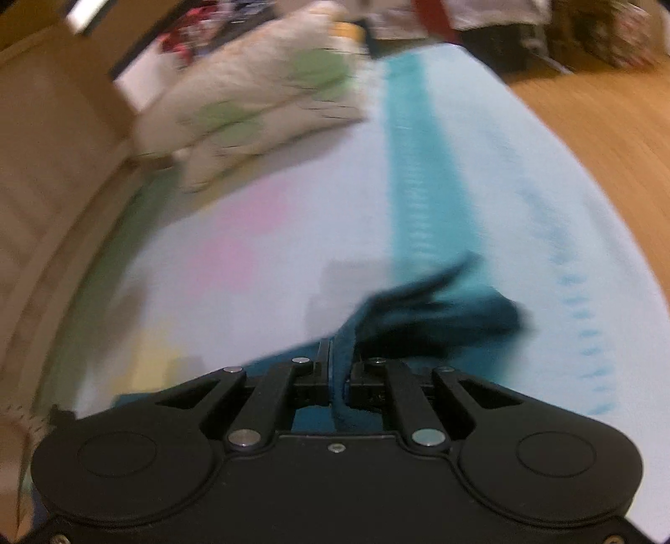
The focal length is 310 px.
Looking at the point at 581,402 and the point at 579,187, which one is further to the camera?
the point at 579,187

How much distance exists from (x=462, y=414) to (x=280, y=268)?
16.06 inches

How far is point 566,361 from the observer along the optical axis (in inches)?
8.68

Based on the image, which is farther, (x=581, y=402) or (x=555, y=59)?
(x=555, y=59)

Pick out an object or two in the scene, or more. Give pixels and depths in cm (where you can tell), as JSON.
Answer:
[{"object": "dark teal fabric pants", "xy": [423, 310]}, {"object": "pale flower-print bed sheet", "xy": [293, 234], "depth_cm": 48.8}]

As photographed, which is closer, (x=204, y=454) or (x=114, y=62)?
(x=204, y=454)

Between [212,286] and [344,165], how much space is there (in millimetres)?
316

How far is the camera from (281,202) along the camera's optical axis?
1.842 ft

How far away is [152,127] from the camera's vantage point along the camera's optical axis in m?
0.623

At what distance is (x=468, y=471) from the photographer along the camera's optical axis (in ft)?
0.152

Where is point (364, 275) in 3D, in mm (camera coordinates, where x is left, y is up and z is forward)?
(-27, 7, 379)

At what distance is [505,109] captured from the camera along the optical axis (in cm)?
46.8

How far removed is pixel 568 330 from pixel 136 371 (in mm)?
645

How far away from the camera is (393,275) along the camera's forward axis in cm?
36.1

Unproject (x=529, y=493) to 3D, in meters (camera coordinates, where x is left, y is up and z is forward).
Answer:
(-0.033, -0.037, 0.038)

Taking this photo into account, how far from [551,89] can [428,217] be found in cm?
142.6

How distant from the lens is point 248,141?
0.663 meters

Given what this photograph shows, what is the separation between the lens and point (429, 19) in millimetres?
720
